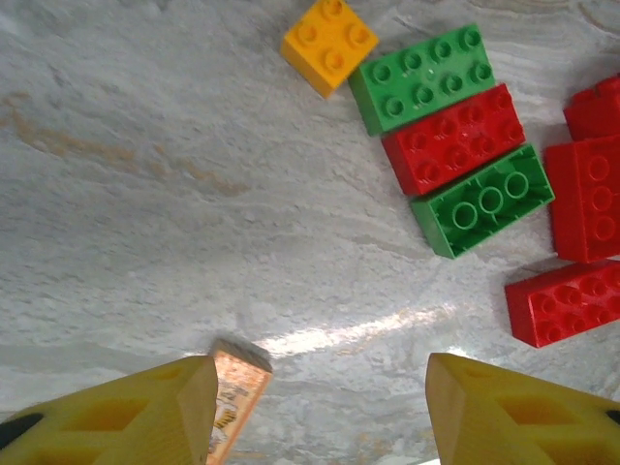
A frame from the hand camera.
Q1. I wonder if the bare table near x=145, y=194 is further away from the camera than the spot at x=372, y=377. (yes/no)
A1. No

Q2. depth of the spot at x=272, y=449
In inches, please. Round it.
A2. 8 inches

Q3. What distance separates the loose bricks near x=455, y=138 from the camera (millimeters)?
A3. 183 millimeters

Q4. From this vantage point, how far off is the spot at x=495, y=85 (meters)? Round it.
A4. 0.19 meters

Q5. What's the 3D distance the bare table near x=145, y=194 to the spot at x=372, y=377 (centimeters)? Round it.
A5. 15 centimeters

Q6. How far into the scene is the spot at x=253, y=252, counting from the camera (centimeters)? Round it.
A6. 19 centimeters

